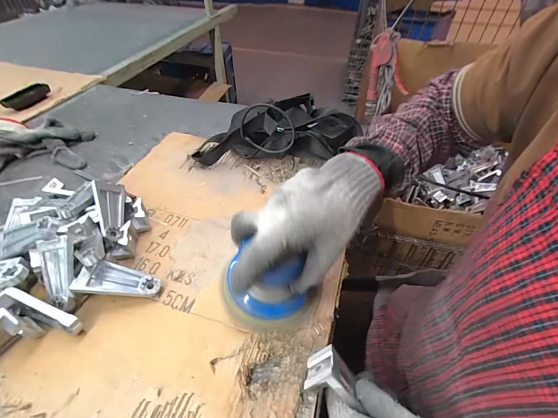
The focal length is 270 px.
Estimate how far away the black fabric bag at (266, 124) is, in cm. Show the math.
Opposite edges: (205, 140), (361, 132)
Real size ≈ 30.7 cm
Size in pixels = √((361 − 205)² + (140 − 132)²) = 156 px
Depth = focal length × real size ÷ size in pixels = 270 × 30.7 ÷ 156 = 53.1 cm
